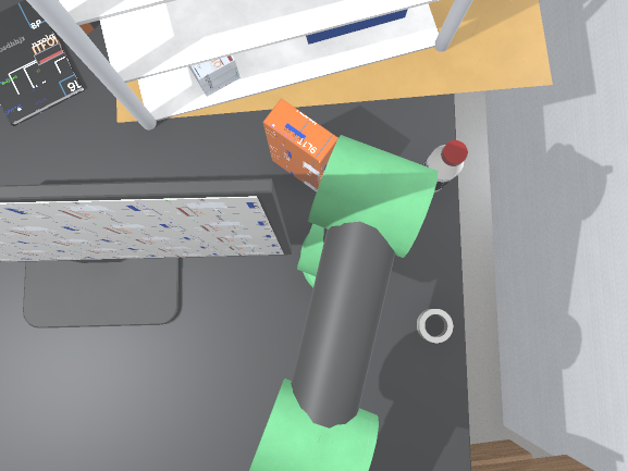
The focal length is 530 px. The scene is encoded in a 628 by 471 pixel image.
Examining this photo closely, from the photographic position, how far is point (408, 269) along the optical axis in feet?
2.537

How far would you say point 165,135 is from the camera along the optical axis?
796mm

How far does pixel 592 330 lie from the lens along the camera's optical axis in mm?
1096

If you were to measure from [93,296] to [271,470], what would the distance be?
0.419 m

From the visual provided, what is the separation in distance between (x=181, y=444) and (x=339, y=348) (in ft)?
1.286

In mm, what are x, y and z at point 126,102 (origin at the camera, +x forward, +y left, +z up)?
(691, 245, 174)

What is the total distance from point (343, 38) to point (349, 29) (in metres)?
0.016

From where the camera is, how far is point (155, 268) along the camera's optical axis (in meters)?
0.760

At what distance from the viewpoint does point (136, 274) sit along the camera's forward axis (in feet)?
2.487

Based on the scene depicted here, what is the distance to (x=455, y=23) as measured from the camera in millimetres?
736

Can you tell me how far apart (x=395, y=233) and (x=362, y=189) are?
48 mm

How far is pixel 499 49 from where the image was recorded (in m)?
0.820

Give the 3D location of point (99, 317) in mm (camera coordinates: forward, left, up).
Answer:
(750, 303, -115)

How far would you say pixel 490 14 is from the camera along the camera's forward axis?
0.827 metres

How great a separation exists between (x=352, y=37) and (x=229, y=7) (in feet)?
0.722

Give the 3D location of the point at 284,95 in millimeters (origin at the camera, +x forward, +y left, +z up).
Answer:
(806, 45, 214)

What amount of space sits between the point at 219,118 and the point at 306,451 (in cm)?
51.9

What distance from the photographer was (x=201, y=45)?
2.179 ft
